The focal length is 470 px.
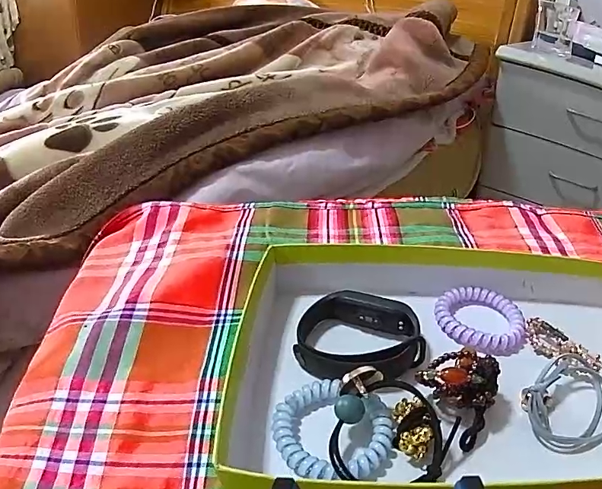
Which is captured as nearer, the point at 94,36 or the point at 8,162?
the point at 8,162

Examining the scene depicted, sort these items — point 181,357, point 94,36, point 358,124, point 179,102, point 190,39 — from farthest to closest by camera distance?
point 94,36, point 190,39, point 179,102, point 358,124, point 181,357

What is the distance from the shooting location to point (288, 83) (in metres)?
0.63

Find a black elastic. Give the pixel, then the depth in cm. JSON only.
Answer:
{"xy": [350, 455], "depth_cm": 18.4}

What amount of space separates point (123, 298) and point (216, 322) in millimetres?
65

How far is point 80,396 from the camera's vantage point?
0.723 ft

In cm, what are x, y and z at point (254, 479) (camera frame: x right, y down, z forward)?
(-1.8, 8.0, 14.8)

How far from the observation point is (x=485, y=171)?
0.92 metres

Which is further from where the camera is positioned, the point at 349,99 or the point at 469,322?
the point at 349,99

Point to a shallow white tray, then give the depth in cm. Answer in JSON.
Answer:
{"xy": [245, 333], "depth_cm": 21.9}

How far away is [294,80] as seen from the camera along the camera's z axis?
63.8 centimetres

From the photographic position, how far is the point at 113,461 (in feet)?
0.62

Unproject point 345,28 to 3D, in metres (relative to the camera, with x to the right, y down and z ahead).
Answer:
(0.081, -0.513, 1.014)

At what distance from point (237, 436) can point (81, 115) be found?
0.84 m

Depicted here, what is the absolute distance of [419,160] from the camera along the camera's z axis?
2.505ft

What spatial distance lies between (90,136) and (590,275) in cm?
70.7

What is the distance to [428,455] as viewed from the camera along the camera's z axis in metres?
0.18

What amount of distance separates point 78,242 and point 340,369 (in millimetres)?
308

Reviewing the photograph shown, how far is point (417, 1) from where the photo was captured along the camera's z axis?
1.20 meters
